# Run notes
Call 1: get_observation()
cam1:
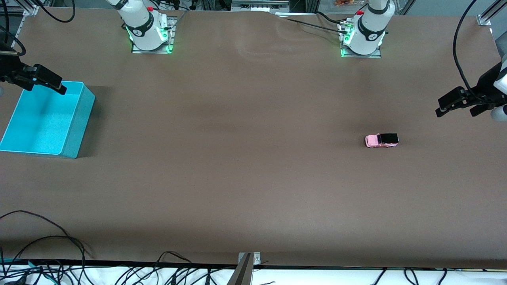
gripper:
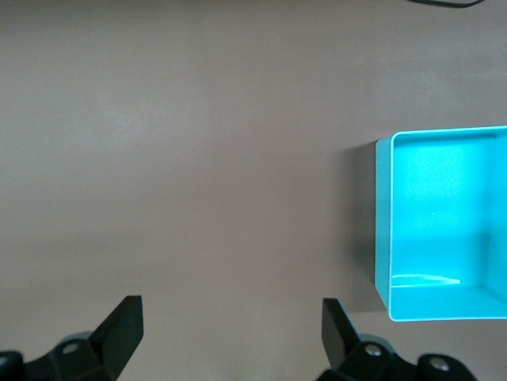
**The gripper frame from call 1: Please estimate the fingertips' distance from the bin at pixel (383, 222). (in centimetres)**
43.6

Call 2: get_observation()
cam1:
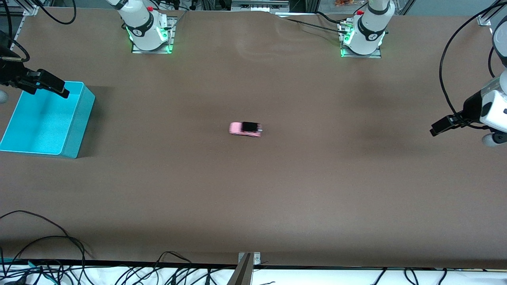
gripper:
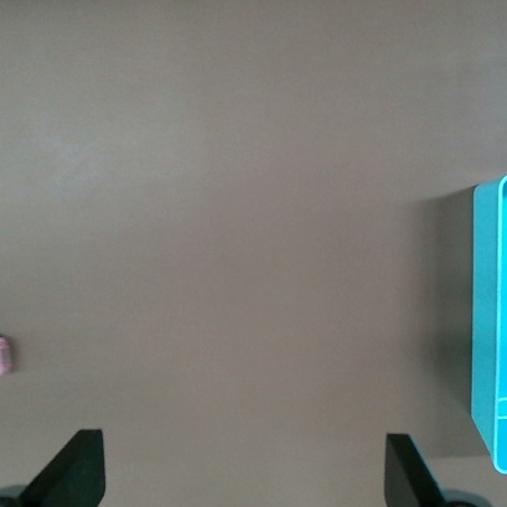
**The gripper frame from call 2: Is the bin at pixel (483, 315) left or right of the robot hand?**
right

